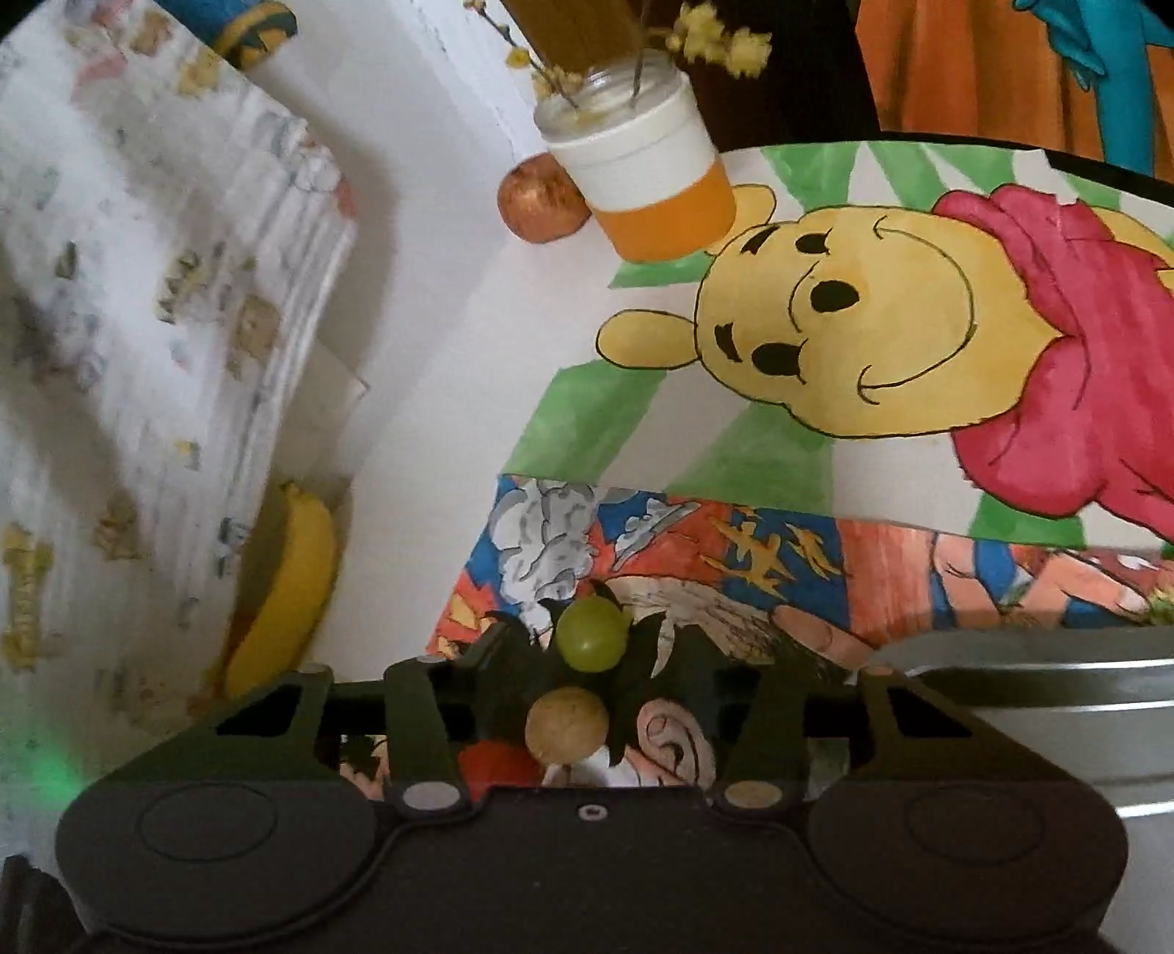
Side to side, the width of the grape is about 0.026 m.
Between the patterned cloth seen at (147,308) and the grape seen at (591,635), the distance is 0.247 m.
